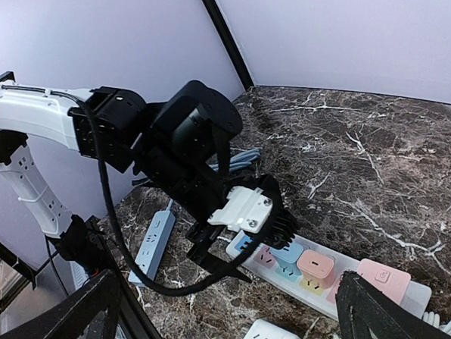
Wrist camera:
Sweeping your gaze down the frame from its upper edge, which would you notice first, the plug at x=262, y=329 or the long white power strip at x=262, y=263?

the long white power strip

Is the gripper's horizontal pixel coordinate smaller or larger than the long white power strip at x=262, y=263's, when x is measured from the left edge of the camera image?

smaller

